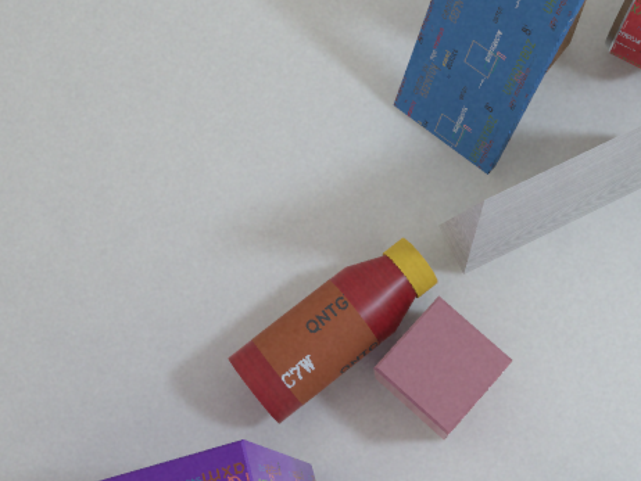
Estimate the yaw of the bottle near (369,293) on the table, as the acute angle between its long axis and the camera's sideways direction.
38°
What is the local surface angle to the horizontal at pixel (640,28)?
62°
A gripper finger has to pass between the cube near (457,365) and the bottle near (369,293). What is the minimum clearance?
7 mm
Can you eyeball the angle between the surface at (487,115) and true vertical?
22°
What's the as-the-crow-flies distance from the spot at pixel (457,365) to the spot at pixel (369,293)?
56 mm
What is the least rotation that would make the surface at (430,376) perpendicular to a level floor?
90°
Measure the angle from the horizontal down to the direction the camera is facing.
75°
